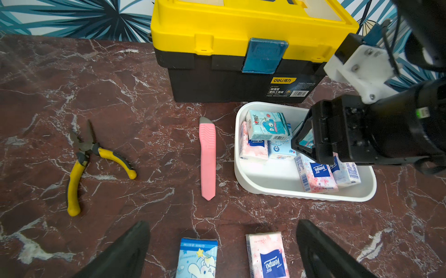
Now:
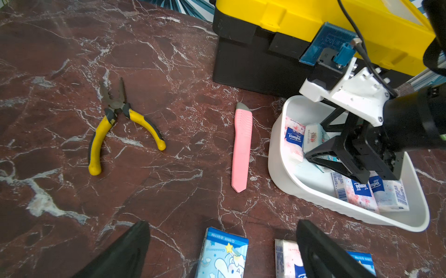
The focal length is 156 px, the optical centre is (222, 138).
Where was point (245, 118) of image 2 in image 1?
[208, 131]
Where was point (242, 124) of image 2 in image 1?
[205, 137]
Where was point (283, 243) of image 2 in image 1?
[250, 237]
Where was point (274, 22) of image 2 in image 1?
[208, 47]
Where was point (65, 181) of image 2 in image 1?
[49, 227]
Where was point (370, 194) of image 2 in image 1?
[329, 174]
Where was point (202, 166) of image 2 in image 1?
[174, 184]
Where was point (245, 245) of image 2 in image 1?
[215, 247]
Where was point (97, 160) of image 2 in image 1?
[75, 202]
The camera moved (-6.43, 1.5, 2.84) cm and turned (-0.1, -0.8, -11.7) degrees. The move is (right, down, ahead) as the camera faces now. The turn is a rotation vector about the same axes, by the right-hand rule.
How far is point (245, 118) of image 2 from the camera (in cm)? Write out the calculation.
In image 1: (208, 131)
Lens distortion: small
Without the rotation = (208, 131) rotated by (0.1, 0.8, 11.7) degrees = (212, 128)
Shift in x = 212 - 245 = -33 px
Pixels from centre = 212 - 222 = -10 px
Depth = (focal length · move right - pixels from centre · move ahead) / shift = (156 · (-6.43) - (-10) · 2.84) / (-33) = (-1003.08 - (-28.4)) / (-33) = -974.68 / (-33) = 29.5 cm
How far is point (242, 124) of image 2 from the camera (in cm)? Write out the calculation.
In image 1: (205, 137)
Lens distortion: small
Without the rotation = (205, 137) rotated by (0.1, 0.8, 11.7) degrees = (208, 134)
Shift in x = 208 - 242 = -34 px
Pixels from centre = 208 - 222 = -14 px
Depth = (focal length · move right - pixels from centre · move ahead) / shift = (156 · (-6.43) - (-14) · 2.84) / (-34) = (-1003.08 - (-39.76)) / (-34) = -963.32 / (-34) = 28.3 cm
